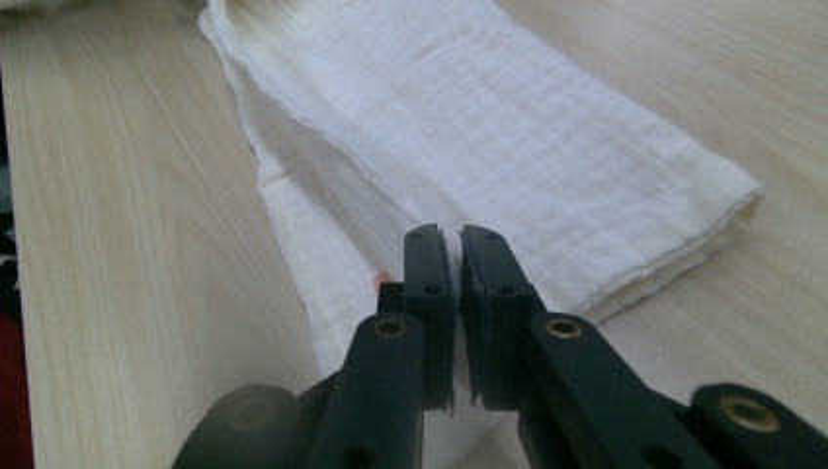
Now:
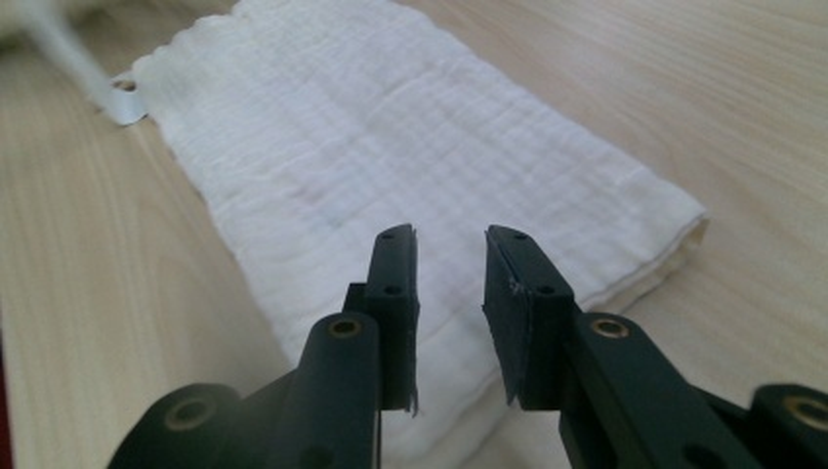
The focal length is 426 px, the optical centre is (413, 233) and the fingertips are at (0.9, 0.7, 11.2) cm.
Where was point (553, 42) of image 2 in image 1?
[591, 13]
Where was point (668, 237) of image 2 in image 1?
[718, 212]
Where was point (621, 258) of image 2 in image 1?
[666, 233]
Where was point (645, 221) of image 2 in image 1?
[693, 195]
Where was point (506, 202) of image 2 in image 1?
[543, 170]
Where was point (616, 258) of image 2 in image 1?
[660, 232]
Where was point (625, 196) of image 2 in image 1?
[672, 168]
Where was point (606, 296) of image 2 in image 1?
[648, 270]
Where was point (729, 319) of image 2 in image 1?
[775, 303]
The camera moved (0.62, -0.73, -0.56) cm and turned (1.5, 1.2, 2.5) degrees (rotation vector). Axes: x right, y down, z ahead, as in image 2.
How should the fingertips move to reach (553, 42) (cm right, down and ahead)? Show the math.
Match in image 1: (591, 13)
Lens distortion: small
Without the rotation = (591, 13) rotated by (-1.5, -1.2, -2.5) degrees = (569, 22)
Parallax in y = 22 - 42 = -20 px
Pixels from centre = 22 - 233 = -211 px
Depth = (focal length × move down - pixels from centre × move ahead) / parallax = (426 × (-0.73) - (-211) × (-0.56)) / (-20) = (-310.98 - 118.16) / (-20) = -429.14 / (-20) = 21.5 cm
Right of the camera = (x - centre x) × depth / focal length = (553 - 413) × 21.5 / 426 = 7.1 cm
Down from the camera = (y - centre y) × depth / focal length = (42 - 233) × 21.5 / 426 = -9.6 cm
Offset = (right, down, depth) - fingertips = (7.1, -9.6, 21.5) - (0.9, 0.7, 11.2) = (6.2, -10.3, 10.3) cm
Between the fingers? no
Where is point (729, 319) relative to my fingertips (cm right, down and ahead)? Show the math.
Match in image 1: (775, 303)
Lens distortion: small
Without the rotation = (775, 303) rotated by (-1.5, -1.2, -2.5) degrees = (764, 298)
Parallax in x = 764 - 729 = 35 px
Pixels from centre = 764 - 413 = 351 px
Depth = (focal length × move right - pixels from centre × move ahead) / parallax = (426 × 0.62 - 351 × (-0.56)) / 35 = (264.12 - (-196.56)) / 35 = 460.68 / 35 = 13.2 cm
Right of the camera = (x - centre x) × depth / focal length = (729 - 413) × 13.2 / 426 = 9.8 cm
Down from the camera = (y - centre y) × depth / focal length = (319 - 233) × 13.2 / 426 = 2.7 cm
Offset = (right, down, depth) - fingertips = (9.8, 2.7, 13.2) - (0.9, 0.7, 11.2) = (8.9, 2.0, 2.0) cm
Between the fingers? no
